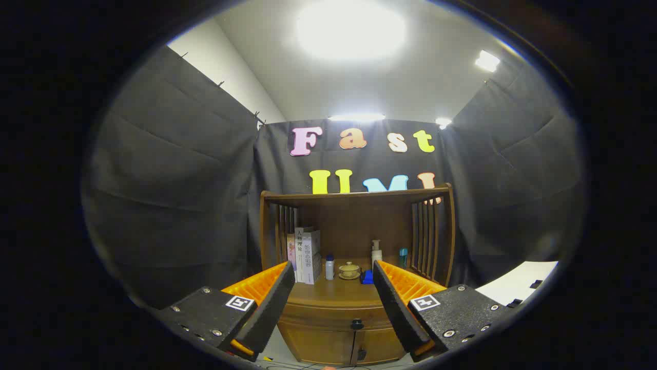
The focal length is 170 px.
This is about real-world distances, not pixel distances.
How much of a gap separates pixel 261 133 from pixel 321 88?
1724 mm

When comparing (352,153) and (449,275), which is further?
(352,153)

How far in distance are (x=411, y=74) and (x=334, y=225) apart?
271.8 centimetres

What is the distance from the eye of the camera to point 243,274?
840mm

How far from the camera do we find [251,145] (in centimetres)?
132.2

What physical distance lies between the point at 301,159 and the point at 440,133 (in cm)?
141.5

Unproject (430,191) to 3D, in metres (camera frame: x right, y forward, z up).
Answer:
(0.271, 0.409, 0.001)

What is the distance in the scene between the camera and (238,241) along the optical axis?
896 millimetres

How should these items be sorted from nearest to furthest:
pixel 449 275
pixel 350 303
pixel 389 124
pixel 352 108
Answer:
pixel 449 275, pixel 350 303, pixel 389 124, pixel 352 108

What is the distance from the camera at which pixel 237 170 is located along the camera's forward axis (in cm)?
107.9

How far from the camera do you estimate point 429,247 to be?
1.640ft

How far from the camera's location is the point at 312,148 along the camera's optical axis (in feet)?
4.49

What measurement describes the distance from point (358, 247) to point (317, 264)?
0.672 ft

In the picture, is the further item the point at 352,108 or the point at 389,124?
the point at 352,108

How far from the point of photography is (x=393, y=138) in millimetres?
1371

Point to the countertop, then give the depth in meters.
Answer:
(333, 291), 0.494 meters

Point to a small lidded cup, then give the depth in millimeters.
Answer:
(349,270), 592 millimeters

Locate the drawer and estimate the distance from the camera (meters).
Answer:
[333, 314], 0.348 meters

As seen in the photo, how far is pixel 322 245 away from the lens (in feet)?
2.43

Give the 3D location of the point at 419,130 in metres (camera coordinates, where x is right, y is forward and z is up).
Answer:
(0.858, 1.392, 0.687)
